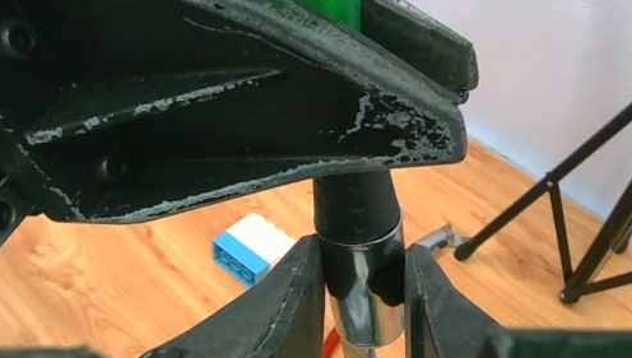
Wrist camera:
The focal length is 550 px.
Estimate how far the point at [595, 179] lies from the point at [413, 235] in the physical scene. Use a full sentence.
A string stretched from the point at [413, 235] to the point at [595, 179] would measure 0.273 metres.
Please tell me the depth of the point at [413, 235] as seen from the camera. Use a full sentence.
The range from the camera to the point at [413, 235] is 0.647 metres.
Determine whether the point at [418, 199] or the point at [50, 138] is closer to the camera. Use a full sentence.
In the comparison between the point at [418, 199] and the point at [50, 138], the closer to the camera is the point at [50, 138].
Say which is more distant from the camera: the point at [595, 179] or the point at [223, 142]. Use a full sentence.
Of the point at [595, 179] and the point at [223, 142], the more remote from the camera is the point at [595, 179].
